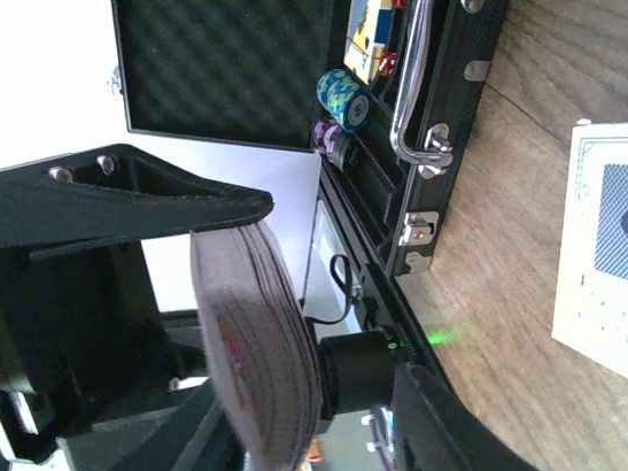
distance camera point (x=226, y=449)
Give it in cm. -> It's roughly 8.4 centimeters from the lens.
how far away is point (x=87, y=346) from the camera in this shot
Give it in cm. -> Looks like 16.4 centimeters.
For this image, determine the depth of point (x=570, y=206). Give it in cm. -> About 17.7 centimeters.
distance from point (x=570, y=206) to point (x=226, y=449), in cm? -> Straight line: 16.0 centimeters.
